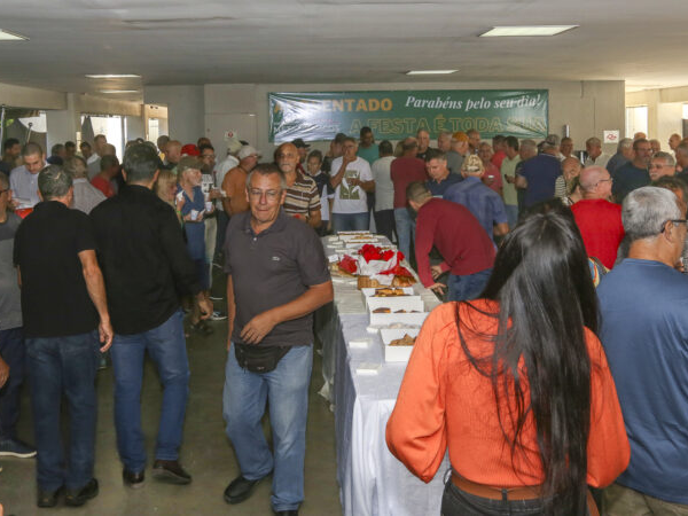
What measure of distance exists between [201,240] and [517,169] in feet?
16.7

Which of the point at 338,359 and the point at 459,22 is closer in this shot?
the point at 338,359

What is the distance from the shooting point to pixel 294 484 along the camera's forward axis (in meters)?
4.05

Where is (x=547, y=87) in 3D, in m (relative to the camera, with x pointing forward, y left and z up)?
(16.47, -3.99, 3.34)

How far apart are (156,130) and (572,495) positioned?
39.3m

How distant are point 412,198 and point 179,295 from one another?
2.25 meters

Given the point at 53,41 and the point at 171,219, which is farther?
the point at 53,41

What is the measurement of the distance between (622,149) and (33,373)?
28.4 feet

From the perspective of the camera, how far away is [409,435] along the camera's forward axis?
2.11m

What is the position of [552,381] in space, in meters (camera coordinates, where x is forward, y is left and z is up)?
(1.99, -0.49, -0.29)

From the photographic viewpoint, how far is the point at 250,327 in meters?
3.77

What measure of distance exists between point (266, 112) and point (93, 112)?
571 centimetres

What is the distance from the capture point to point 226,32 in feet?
25.4

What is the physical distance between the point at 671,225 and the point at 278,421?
6.75 ft

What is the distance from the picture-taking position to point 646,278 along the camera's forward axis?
2.63m

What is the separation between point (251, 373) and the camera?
404cm

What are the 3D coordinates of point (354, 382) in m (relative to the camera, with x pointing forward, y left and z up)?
(3.59, -0.05, -0.53)

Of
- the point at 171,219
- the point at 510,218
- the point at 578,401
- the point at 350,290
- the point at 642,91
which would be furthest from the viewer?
the point at 642,91

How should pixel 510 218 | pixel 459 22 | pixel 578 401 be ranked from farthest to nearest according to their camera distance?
pixel 510 218
pixel 459 22
pixel 578 401

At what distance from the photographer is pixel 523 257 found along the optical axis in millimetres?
2026

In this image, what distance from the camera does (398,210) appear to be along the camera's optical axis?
10404 mm

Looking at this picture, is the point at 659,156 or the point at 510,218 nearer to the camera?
the point at 659,156

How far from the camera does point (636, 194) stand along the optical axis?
2787 millimetres
